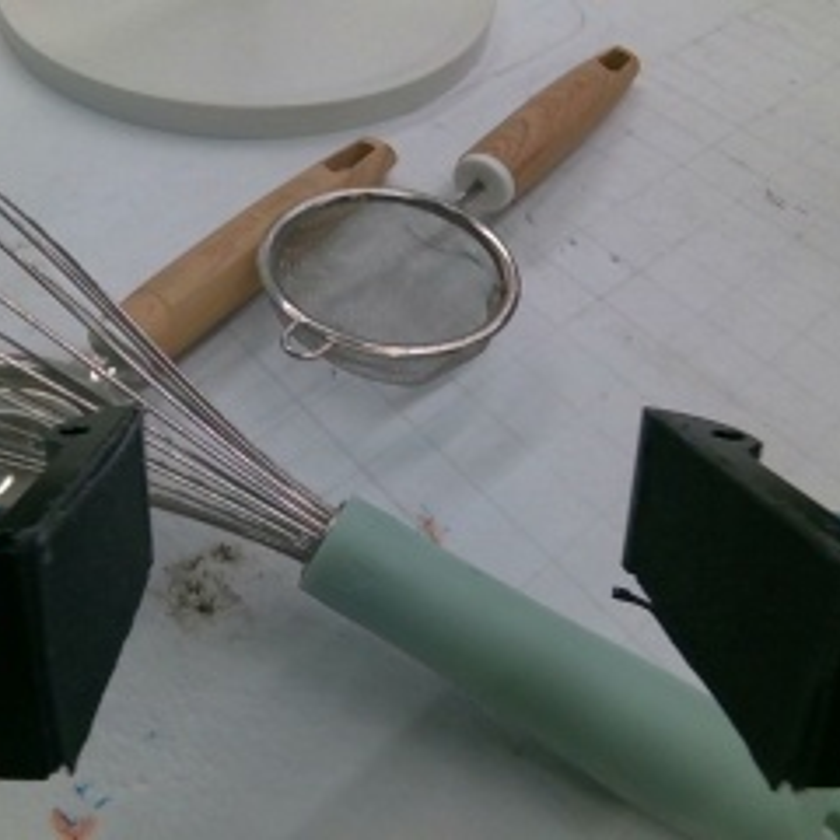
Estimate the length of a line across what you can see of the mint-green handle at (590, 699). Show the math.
True size ≈ 2.4 cm
Edge pixels: (556, 755), (622, 648)
Size in the image = sqrt((622 - 556)^2 + (755 - 648)^2) = 126 px
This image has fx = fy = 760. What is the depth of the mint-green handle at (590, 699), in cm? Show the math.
Distance from the camera = focal length * true size / size in the image = 760 * 2.4 / 126 = 14.5 cm
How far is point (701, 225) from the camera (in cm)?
25.7
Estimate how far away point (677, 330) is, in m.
0.229
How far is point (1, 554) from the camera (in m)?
0.067
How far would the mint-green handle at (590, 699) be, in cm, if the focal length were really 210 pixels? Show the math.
Distance from the camera = focal length * true size / size in the image = 210 * 2.4 / 126 = 4.0 cm
